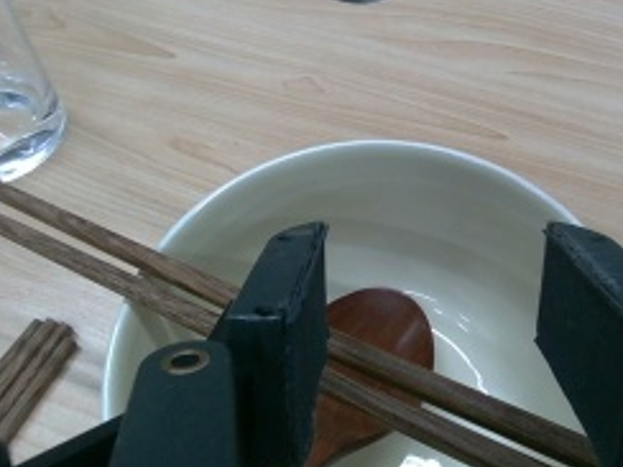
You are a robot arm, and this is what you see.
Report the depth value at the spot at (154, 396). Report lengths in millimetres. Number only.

64

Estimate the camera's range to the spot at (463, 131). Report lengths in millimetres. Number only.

251

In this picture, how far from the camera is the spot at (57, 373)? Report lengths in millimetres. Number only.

203

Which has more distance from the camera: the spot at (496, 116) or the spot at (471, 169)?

spot at (496, 116)

